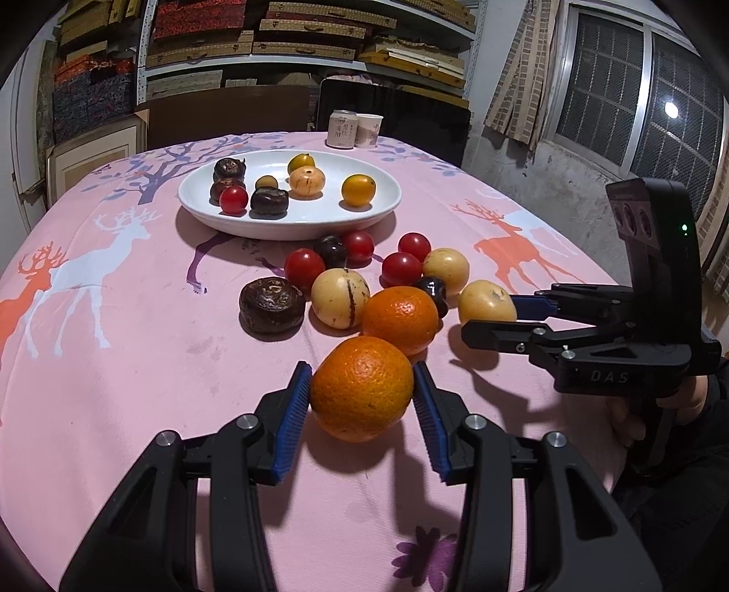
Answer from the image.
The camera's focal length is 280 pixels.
pixel (489,92) range from camera (mm) = 1310
pixel (444,488) distance from lens (mm) = 109
point-to-point distance pixel (240,85)–pixel (433,474) (mm) = 1587
range to pixel (163,174) (mm) = 355
pixel (426,118) depth (mm) = 1368
lens-to-pixel (433,474) distance (mm) = 115
